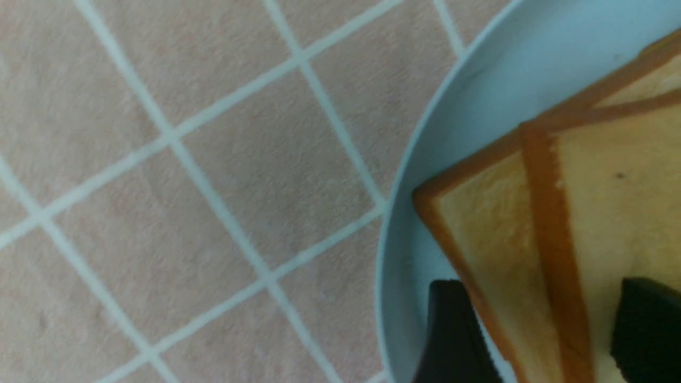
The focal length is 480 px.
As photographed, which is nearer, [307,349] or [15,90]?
[15,90]

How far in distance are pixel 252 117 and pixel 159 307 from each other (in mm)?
62

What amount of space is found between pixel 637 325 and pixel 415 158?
68 millimetres

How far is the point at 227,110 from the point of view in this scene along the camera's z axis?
0.13 metres

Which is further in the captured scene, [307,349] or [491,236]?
[307,349]

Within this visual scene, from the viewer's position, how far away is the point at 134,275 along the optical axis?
139mm

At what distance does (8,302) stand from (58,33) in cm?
7.5

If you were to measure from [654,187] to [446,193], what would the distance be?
0.05 m

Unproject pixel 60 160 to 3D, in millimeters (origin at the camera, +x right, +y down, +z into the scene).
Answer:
(-77, -10, 129)

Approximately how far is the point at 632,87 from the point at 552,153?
0.112ft

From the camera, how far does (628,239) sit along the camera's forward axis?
11.8 centimetres

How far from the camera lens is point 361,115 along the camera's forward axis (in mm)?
141

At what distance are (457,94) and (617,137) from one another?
0.04m

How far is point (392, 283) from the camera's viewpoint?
14.2cm

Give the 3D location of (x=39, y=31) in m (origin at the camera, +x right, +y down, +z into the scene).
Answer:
(-0.078, -0.043, 0.122)

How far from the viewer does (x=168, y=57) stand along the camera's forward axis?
129mm

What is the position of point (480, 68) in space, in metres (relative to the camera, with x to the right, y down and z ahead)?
(0.036, -0.037, 0.135)

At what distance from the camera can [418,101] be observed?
14.4cm

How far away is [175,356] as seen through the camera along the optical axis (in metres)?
0.15

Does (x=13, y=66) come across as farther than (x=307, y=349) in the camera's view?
No

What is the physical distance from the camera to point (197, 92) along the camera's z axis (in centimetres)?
13.2
